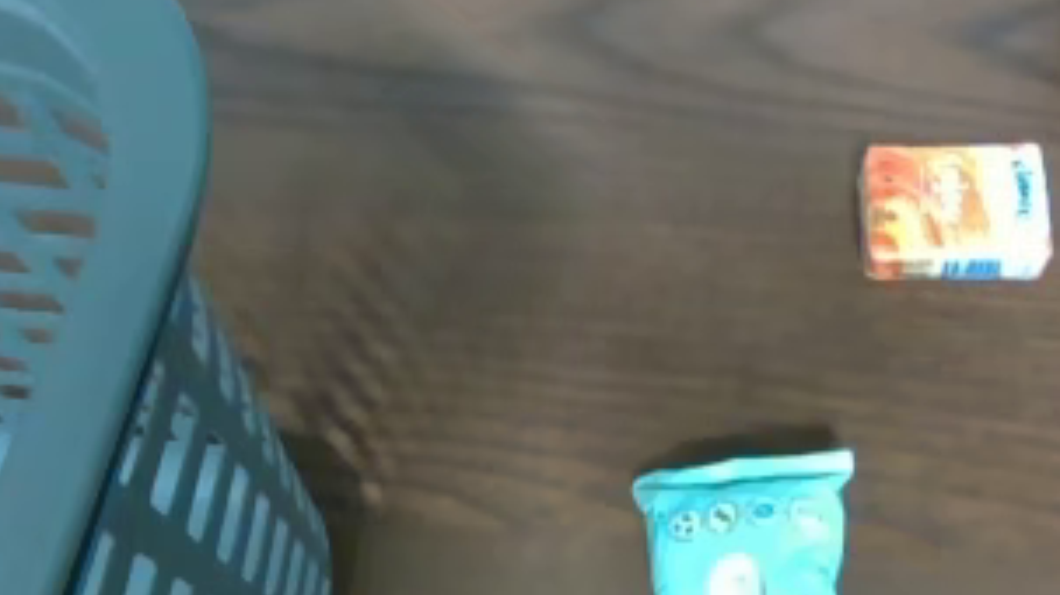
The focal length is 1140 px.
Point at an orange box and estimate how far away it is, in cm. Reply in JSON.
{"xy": [949, 194], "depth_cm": 47.7}
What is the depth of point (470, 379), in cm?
48.7
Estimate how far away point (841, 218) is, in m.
0.51
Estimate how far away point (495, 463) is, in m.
0.47
